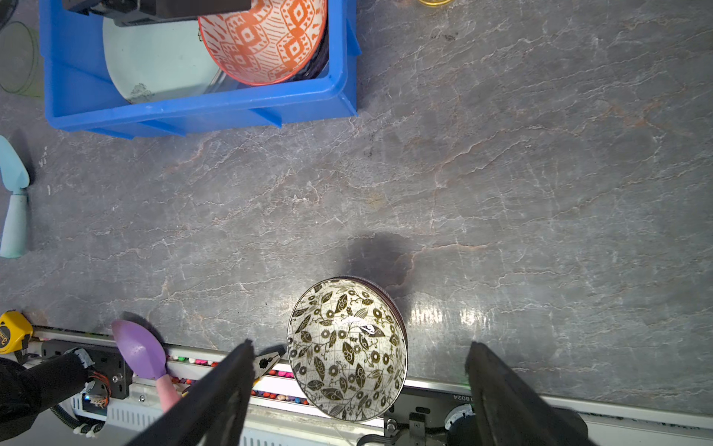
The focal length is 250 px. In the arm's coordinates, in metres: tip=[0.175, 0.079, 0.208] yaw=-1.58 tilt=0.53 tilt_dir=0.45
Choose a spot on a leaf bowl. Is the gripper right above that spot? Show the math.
Leaf bowl: pixel (344, 359)
Spot straight below the gripper: (401, 262)
Error right in the picture ≈ -0.058 m
Error up in the picture ≈ -0.094 m
Picture right, in the arm's axes = (cos(yaw), sin(yaw)) = (cos(-1.58), sin(-1.58)) = (-0.009, -1.000)
Picture up, in the arm's axes = (-sin(yaw), cos(yaw)) = (1.000, -0.009)
Move = error right × picture right + error up × picture up = -0.058 × (-0.009, -1.000) + (-0.094) × (1.000, -0.009) = (-0.093, 0.059) m
Target = tip + move = (0.175, 0.079) + (-0.093, 0.059) = (0.082, 0.138) m
Distance to move = √((-0.093)² + 0.059²) = 0.110 m
Lined up (within 0.02 m)? 0.110 ≥ 0.02, so no
